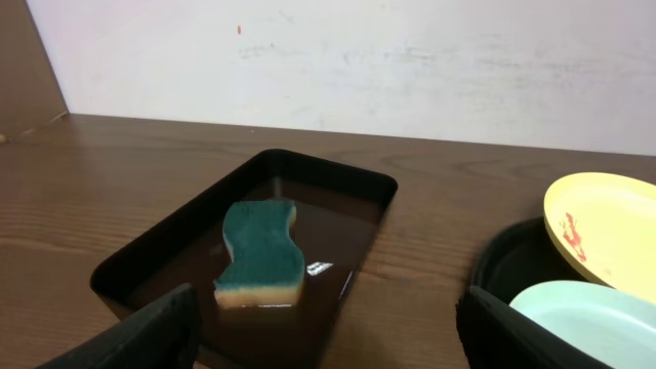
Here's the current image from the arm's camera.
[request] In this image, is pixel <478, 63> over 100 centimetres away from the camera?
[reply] no
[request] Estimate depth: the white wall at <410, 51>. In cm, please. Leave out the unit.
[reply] 53.3
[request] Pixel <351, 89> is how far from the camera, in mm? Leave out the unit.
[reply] 573
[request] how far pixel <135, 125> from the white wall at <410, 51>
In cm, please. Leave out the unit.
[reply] 49.9
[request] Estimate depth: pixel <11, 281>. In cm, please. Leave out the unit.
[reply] 29.4
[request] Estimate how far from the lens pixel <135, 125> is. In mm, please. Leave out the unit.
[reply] 602
